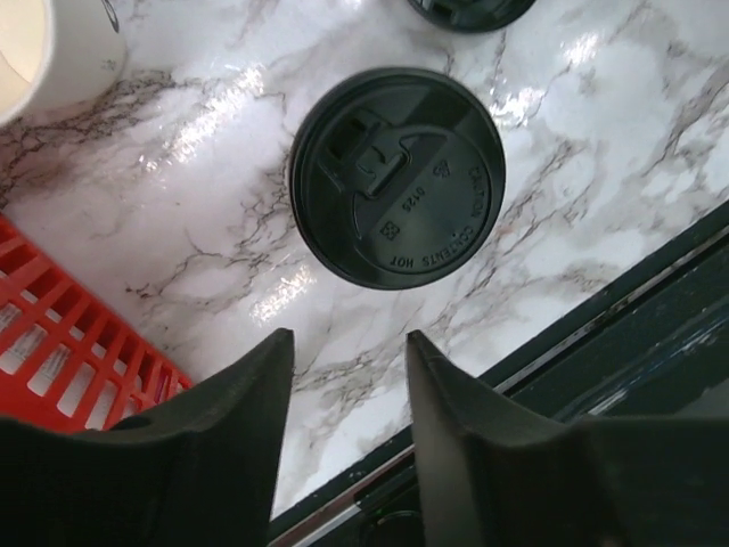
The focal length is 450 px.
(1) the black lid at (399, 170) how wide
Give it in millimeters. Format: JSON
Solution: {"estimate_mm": 84}
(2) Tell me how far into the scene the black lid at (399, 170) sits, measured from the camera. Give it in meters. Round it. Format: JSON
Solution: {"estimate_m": 0.17}
